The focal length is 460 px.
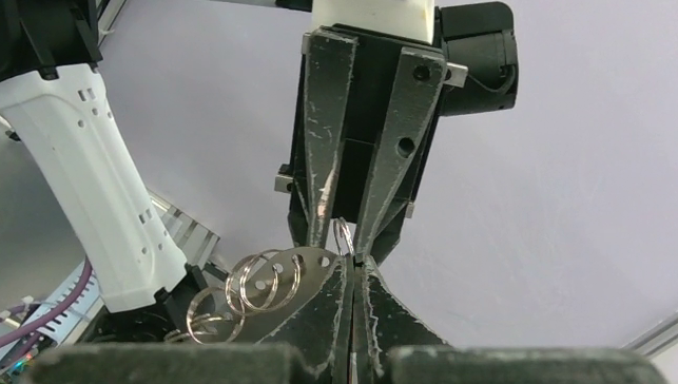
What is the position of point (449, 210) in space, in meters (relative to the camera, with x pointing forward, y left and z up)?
(0.710, -0.175, -0.029)

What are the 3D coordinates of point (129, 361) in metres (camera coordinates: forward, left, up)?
(0.033, 0.015, -0.012)

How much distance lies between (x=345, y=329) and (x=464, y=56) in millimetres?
237

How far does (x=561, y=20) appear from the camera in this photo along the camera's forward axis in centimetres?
58.4

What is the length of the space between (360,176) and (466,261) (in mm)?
569

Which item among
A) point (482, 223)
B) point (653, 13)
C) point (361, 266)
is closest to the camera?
point (361, 266)

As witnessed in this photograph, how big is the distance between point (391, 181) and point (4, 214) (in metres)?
0.510

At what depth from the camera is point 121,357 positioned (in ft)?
0.110

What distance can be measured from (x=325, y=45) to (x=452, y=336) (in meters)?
0.735

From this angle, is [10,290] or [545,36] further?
[545,36]

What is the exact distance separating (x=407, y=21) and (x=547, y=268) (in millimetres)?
665

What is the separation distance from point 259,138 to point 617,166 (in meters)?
0.534

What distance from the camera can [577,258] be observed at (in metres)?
0.737

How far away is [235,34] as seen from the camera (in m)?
0.611

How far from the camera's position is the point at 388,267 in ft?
2.496

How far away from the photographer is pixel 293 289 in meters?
0.158

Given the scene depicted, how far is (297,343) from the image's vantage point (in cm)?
7.8

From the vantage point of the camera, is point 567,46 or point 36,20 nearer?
point 36,20

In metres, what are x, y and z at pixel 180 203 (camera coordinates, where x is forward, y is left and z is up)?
(0.726, 0.247, -0.018)

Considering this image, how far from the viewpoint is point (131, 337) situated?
1.264 ft

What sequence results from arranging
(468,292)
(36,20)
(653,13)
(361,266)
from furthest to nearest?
1. (468,292)
2. (653,13)
3. (36,20)
4. (361,266)

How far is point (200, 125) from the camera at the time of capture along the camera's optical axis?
668 millimetres
